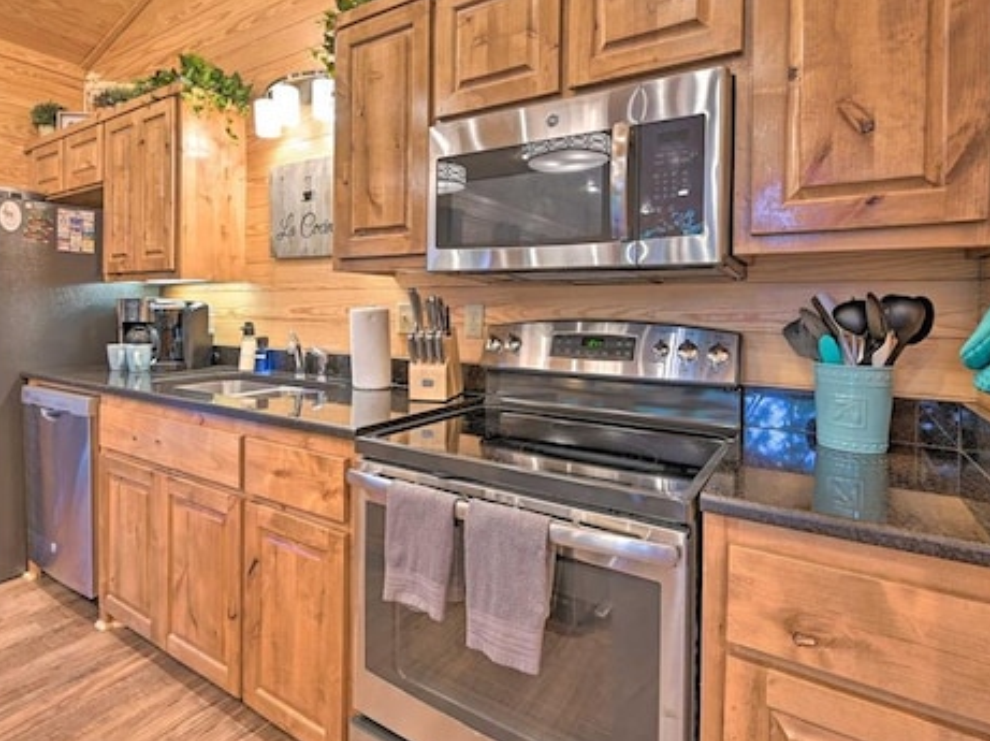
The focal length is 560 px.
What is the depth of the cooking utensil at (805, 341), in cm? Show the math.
Edges: (781, 331), (822, 353)
Physical size: about 10.8 cm
Size in pixels = sqrt((822 - 781)^2 + (353 - 331)^2) = 47 px
Depth = focal length * physical size / size in pixels = 560 * 10.8 / 47 = 128.7 cm
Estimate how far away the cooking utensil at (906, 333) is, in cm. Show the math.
Edges: (891, 294), (891, 365)
Physical size: about 15.4 cm
Size in pixels = 365 - 294 = 71 px
Depth = focal length * physical size / size in pixels = 560 * 15.4 / 71 = 121.5 cm
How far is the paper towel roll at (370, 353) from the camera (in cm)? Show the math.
Edges: (370, 306), (370, 390)
Physical size: about 29.5 cm
Size in pixels = 390 - 306 = 84 px
Depth = focal length * physical size / size in pixels = 560 * 29.5 / 84 = 196.7 cm
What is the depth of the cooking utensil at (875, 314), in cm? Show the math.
Edges: (868, 292), (881, 343)
Physical size: about 11.0 cm
Size in pixels = sqrt((881 - 868)^2 + (343 - 292)^2) = 53 px
Depth = focal length * physical size / size in pixels = 560 * 11.0 / 53 = 116.2 cm
